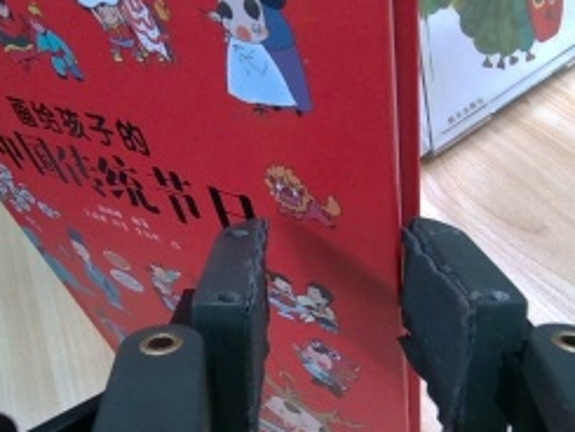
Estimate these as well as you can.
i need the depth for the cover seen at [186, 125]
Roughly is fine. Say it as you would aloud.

ten centimetres

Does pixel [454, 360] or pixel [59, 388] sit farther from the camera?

pixel [59, 388]

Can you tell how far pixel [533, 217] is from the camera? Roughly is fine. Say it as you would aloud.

twenty-seven centimetres

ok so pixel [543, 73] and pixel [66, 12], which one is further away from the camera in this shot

pixel [543, 73]

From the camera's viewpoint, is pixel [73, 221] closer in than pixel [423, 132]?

yep

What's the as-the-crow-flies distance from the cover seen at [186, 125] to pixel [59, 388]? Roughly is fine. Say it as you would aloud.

twenty-five centimetres

